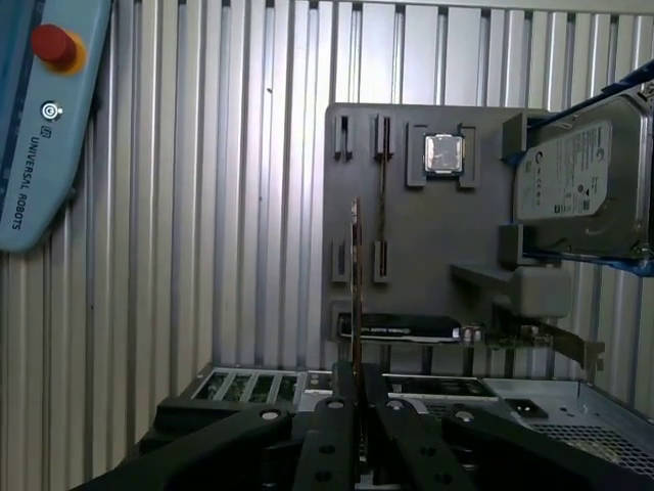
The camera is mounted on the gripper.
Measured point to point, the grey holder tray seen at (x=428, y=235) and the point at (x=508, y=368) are 15 centimetres apart.
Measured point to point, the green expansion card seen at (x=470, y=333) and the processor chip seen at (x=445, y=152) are 15 centimetres apart.
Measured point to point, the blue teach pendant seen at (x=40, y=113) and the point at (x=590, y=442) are 50 centimetres apart.
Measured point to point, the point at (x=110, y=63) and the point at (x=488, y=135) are 34 centimetres apart.
